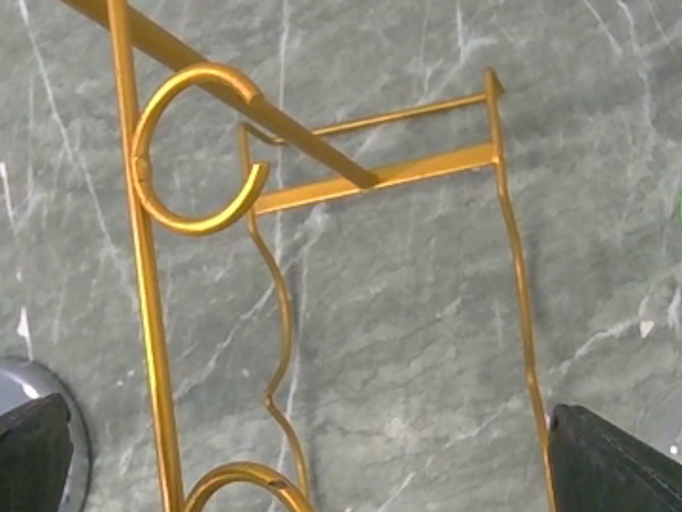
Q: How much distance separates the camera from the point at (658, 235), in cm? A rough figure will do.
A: 46 cm.
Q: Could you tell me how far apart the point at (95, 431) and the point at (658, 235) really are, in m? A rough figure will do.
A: 0.38 m.
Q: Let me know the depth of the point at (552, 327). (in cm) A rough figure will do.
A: 47 cm.
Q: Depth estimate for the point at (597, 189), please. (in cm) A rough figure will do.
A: 47 cm.
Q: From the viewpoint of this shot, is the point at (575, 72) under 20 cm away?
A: No.
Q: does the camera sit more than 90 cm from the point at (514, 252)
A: No.
